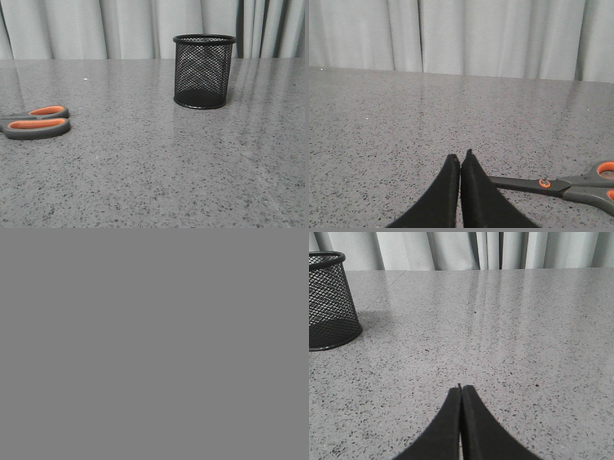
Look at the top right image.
1. distance left right from fingers to the scissors at (x=557, y=186)?
9.3 centimetres to the right
2. What's the image-vertical offset of the scissors at (x=557, y=186) from the gripper's line in the wrist camera?
8.3 centimetres down
3. Please report the distance between the lens and the scissors at (x=557, y=186).
approximately 22.9 centimetres
